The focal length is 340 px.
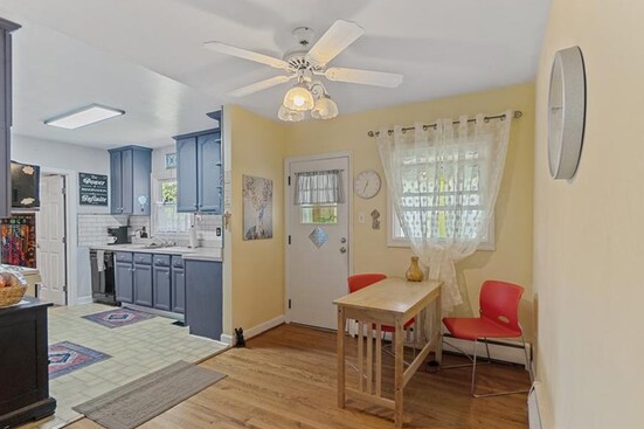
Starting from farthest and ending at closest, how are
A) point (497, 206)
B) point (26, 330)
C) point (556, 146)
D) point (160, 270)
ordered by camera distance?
point (160, 270)
point (497, 206)
point (26, 330)
point (556, 146)

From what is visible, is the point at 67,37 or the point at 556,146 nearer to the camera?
the point at 556,146

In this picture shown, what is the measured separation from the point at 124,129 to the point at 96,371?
2933 mm

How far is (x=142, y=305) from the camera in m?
4.82

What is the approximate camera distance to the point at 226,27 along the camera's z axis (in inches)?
84.1

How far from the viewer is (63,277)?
5077mm

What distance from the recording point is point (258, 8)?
194 centimetres

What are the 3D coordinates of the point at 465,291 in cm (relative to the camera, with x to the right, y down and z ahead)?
(136, 73, 320)

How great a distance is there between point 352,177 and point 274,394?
227cm

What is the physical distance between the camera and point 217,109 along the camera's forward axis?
3744mm

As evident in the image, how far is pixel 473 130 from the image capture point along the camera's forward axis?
10.2 feet

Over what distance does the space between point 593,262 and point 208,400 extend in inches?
97.3

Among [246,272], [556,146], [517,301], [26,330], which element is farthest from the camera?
[246,272]

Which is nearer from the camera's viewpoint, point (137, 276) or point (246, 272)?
point (246, 272)

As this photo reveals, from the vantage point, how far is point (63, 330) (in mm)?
4010

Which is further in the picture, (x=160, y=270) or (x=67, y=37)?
(x=160, y=270)

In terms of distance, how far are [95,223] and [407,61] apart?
522cm

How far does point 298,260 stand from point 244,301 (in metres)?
0.82

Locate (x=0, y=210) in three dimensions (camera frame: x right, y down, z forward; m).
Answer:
(-1.86, -0.02, 2.03)

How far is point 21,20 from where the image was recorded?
6.81 ft

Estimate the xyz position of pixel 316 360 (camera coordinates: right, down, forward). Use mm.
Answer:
(-51, 1338, 3117)

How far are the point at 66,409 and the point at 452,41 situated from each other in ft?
11.8

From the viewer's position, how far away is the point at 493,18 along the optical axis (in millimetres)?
2023
